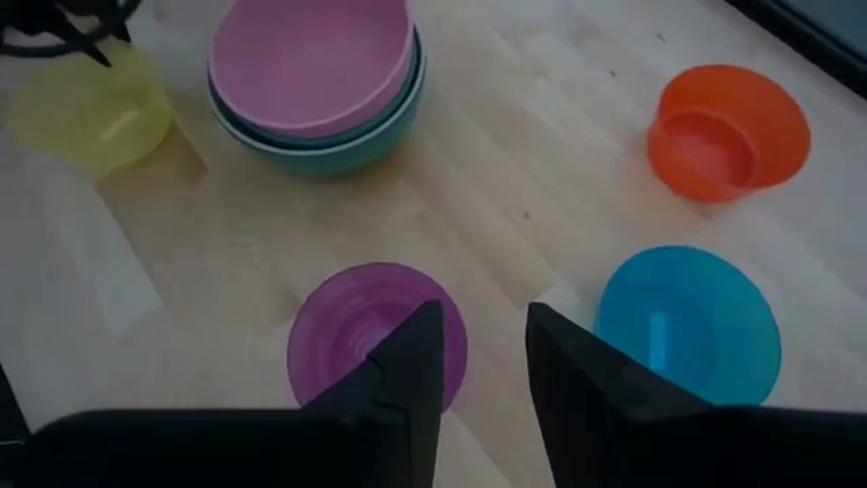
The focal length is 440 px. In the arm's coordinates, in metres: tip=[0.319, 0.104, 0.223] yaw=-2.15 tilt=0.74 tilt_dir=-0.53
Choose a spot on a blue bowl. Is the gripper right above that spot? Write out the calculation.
Blue bowl: at (684, 316)
Where the gripper would land: (466, 388)
Offset right in the image ≈ 0.167 m
Offset up in the image ≈ 0.050 m
Image right, in the arm's axes = (cos(yaw), sin(yaw)) = (cos(-2.15), sin(-2.15)) = (-0.547, -0.837)
Image up, in the arm's axes = (-sin(yaw), cos(yaw)) = (0.837, -0.547)
Move = offset right × image right + offset up × image up = 0.167 × (-0.547, -0.837) + 0.050 × (0.837, -0.547) = (-0.049, -0.167) m
New position = tip + move = (0.319, 0.104) + (-0.049, -0.167) = (0.270, -0.063) m
Length of the move = √((-0.049)² + (-0.167)²) = 0.174 m
Lined up (within 0.02 m)? 0.174 ≥ 0.02, so no
